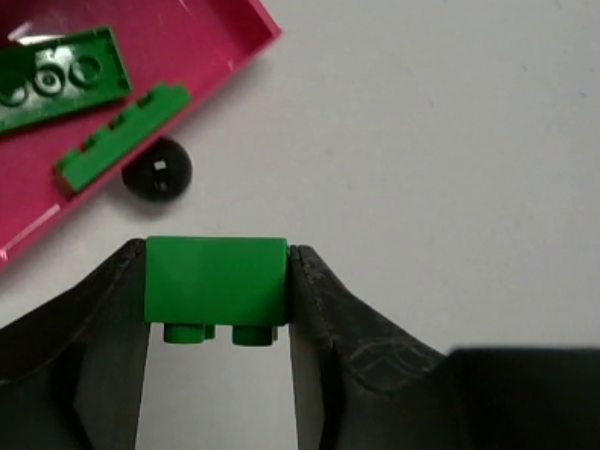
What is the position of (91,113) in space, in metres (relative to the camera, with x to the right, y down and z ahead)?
(-0.093, -0.050, 0.257)

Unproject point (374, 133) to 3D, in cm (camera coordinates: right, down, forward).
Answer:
(4.1, -5.1, 33.5)

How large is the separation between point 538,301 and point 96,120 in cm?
27.7

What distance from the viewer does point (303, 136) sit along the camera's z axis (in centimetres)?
31.5

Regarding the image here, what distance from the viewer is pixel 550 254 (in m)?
0.384

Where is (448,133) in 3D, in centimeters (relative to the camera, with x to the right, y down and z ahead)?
(8.7, -5.5, 35.9)

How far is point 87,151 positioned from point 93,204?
1.55 inches

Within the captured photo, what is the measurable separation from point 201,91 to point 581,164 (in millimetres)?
270

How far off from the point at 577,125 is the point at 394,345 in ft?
1.225

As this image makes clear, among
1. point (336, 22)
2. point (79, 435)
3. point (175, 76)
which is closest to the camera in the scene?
point (79, 435)

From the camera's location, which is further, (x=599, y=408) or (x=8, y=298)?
(x=8, y=298)

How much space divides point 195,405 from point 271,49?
0.598ft

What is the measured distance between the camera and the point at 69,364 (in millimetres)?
79

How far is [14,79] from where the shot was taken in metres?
0.231

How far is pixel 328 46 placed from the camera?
0.328 meters

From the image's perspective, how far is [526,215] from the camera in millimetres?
379

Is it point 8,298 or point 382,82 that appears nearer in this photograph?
point 8,298

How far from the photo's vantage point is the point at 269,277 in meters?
0.136

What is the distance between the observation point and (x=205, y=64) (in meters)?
0.284

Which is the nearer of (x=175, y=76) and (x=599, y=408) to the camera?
(x=599, y=408)

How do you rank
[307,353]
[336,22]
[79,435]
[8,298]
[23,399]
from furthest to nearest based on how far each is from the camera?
[336,22]
[8,298]
[307,353]
[79,435]
[23,399]

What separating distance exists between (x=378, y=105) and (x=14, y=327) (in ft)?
0.910

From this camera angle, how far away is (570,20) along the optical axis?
0.417 m
